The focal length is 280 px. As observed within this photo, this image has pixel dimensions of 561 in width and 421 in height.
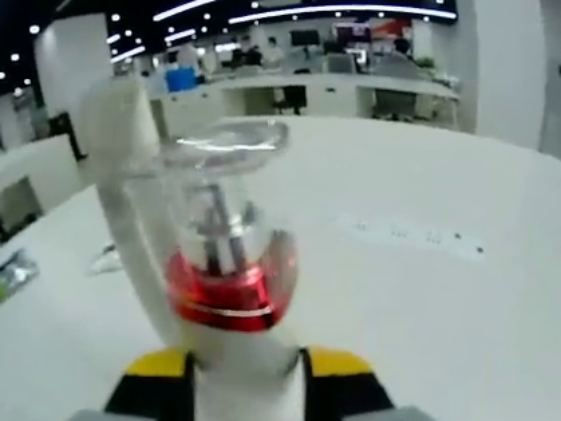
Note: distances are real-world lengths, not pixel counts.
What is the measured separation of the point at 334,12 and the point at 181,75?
3942mm

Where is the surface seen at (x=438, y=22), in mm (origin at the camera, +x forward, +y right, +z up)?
(3944, 3234, 3705)

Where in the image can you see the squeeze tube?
[130, 193]

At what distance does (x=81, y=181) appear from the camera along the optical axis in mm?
1673

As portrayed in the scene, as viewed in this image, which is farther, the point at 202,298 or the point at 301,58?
the point at 301,58

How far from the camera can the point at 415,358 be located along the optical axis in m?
0.17

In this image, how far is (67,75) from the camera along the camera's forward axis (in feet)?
9.66

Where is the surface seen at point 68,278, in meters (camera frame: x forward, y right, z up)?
(0.261, -0.253, -0.080)

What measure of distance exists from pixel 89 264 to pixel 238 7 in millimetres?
5995

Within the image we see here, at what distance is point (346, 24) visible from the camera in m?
3.82

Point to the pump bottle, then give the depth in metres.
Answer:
(221, 294), 0.075 metres

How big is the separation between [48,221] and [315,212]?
1.582 feet

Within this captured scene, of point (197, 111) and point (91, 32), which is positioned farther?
point (91, 32)

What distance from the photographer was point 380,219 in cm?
32.6

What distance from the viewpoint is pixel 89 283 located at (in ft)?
0.83

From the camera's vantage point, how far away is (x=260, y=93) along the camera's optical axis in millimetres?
2842

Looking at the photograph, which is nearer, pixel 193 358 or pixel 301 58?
pixel 193 358

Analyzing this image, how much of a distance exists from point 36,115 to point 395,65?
555.0 cm

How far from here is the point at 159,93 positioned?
2774 mm
